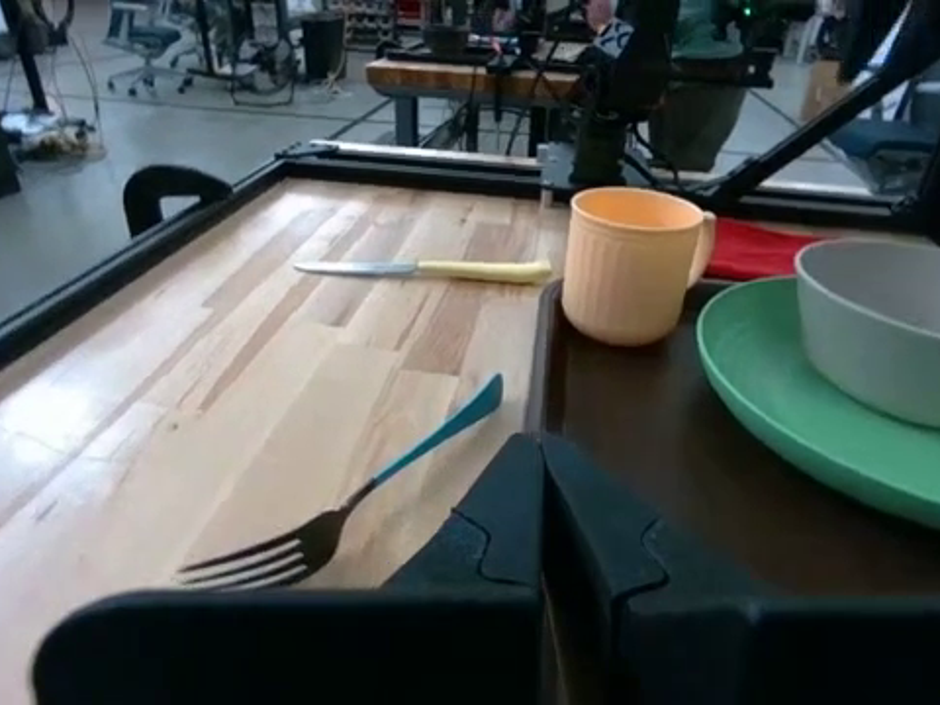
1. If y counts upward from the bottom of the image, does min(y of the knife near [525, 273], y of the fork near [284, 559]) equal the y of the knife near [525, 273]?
No.
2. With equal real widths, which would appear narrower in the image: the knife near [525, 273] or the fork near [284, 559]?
The knife.
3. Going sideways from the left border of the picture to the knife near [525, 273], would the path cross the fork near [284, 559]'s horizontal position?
Yes.
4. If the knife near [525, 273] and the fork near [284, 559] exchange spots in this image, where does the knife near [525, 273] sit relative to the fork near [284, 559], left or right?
Left.
